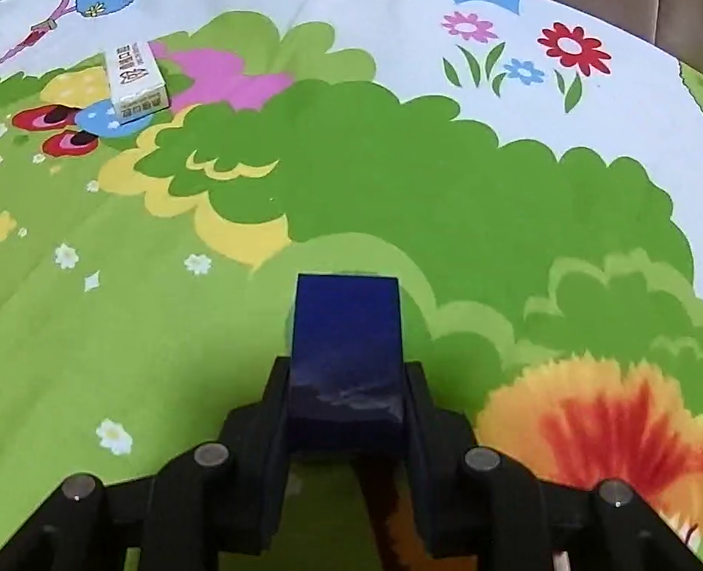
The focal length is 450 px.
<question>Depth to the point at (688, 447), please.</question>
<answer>11.3 centimetres</answer>
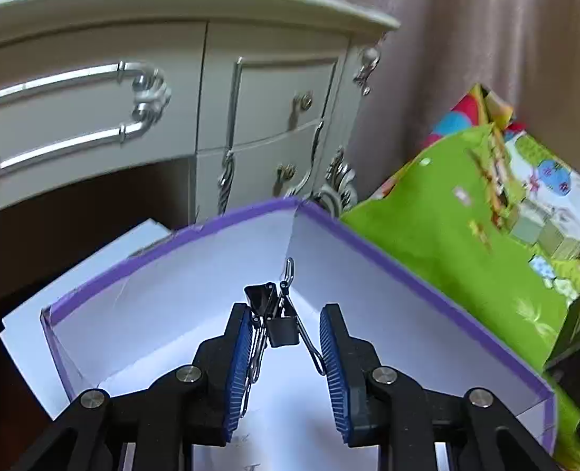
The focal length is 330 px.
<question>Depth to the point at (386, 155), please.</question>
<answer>76.8 centimetres</answer>
